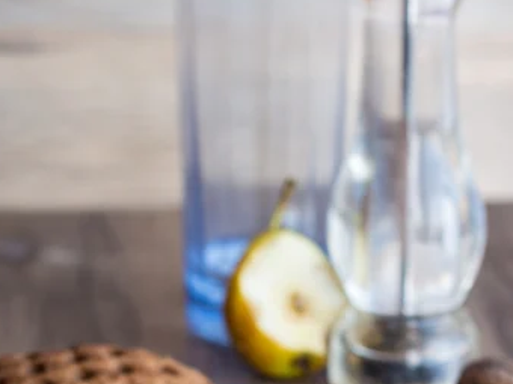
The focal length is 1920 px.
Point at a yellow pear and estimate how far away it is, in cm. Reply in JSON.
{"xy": [282, 300], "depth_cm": 74.8}
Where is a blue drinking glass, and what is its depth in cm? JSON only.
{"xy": [254, 109], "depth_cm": 77.3}
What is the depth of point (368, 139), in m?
0.733
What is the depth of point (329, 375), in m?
0.754
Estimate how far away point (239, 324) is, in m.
0.744
